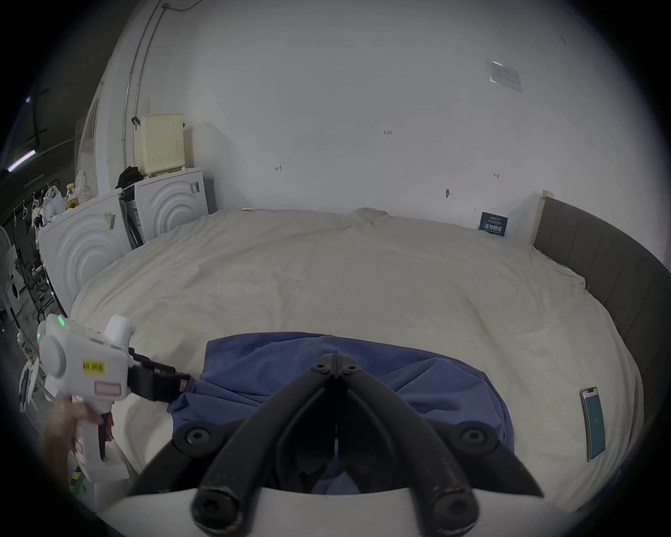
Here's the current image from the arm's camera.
### Taking point [418, 376] as the reference, how far behind it is point [263, 366] in depth?
3.2cm

### Find the difference in distance from the camera, point [274, 222] versus point [326, 369].
75.8cm

### How far off is point [428, 407] from whoever took this picture?
17.3cm

### how far apart point [471, 293] and point [200, 181]
162.0cm

